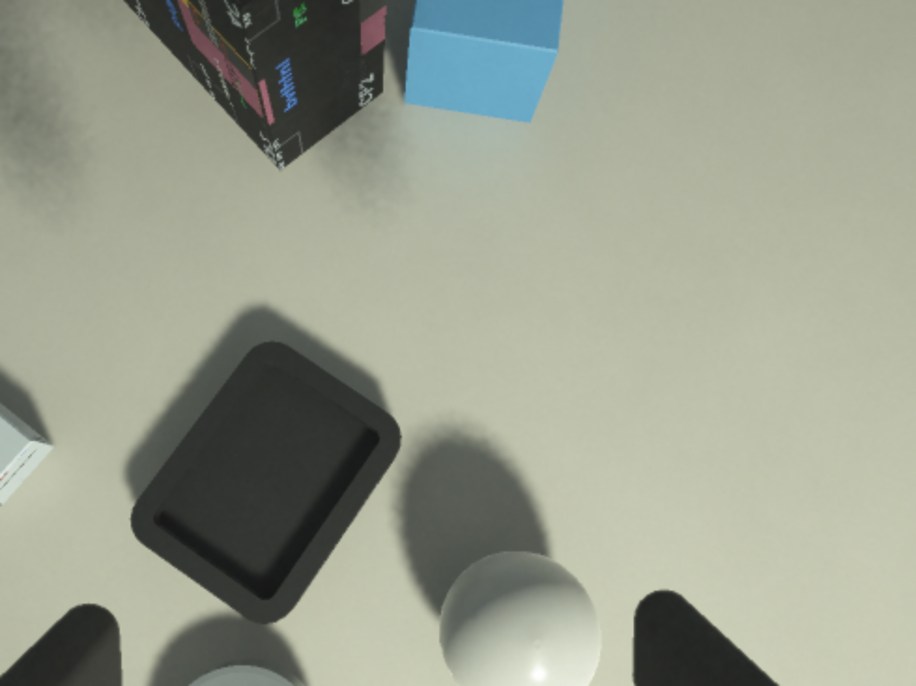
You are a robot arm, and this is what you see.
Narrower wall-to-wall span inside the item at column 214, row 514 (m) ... 0.055 metres
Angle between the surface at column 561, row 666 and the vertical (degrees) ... 67°
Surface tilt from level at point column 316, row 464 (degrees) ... 0°
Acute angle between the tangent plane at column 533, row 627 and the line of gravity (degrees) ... 80°
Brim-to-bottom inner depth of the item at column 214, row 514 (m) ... 0.008 metres
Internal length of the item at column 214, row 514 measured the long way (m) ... 0.076 metres
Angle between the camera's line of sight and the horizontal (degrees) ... 73°
